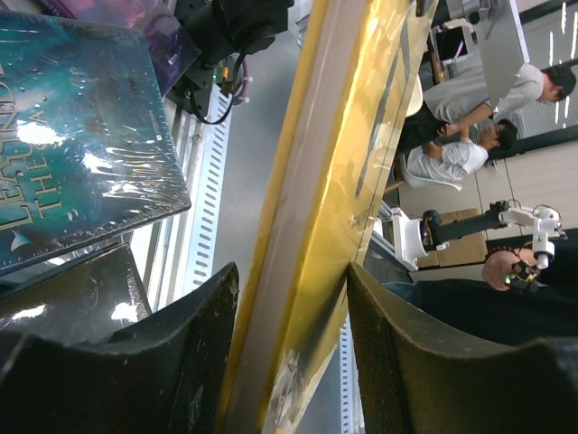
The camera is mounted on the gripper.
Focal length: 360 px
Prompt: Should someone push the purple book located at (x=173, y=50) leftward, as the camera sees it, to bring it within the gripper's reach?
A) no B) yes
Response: A

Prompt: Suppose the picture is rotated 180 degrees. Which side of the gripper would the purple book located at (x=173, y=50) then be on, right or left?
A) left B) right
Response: B

